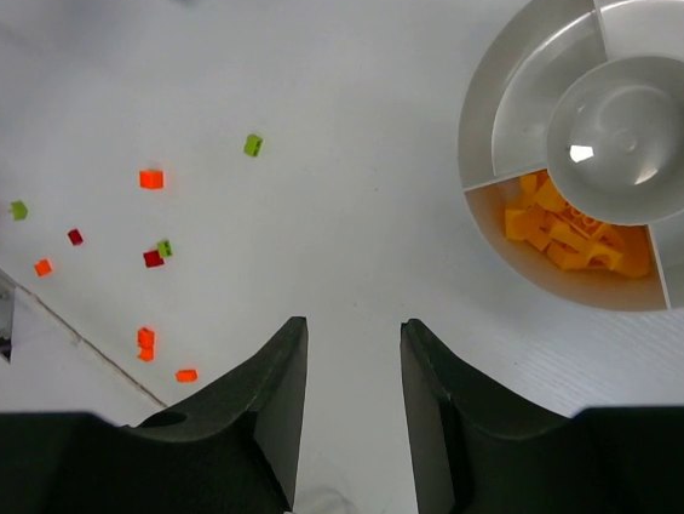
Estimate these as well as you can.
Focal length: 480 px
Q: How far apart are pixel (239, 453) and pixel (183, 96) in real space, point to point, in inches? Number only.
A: 16.3
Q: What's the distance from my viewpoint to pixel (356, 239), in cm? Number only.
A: 37.0
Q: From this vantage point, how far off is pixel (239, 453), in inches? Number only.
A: 2.6
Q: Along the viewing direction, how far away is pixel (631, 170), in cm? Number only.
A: 20.0
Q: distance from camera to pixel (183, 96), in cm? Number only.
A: 42.3
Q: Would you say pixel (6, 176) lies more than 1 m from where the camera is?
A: No
